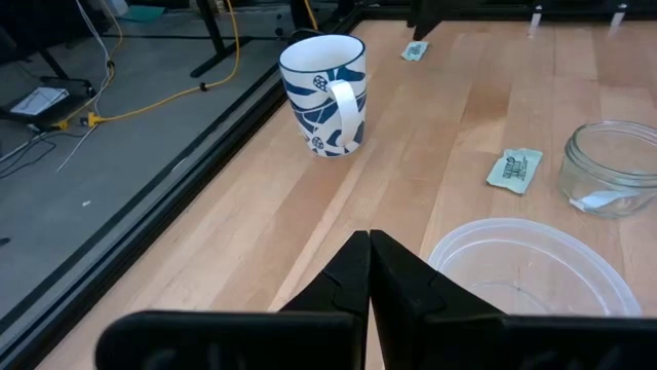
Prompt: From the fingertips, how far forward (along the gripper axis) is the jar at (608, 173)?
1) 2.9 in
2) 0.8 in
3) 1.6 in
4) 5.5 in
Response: 4) 5.5 in

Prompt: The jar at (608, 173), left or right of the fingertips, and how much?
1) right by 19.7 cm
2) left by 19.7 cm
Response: 1) right by 19.7 cm

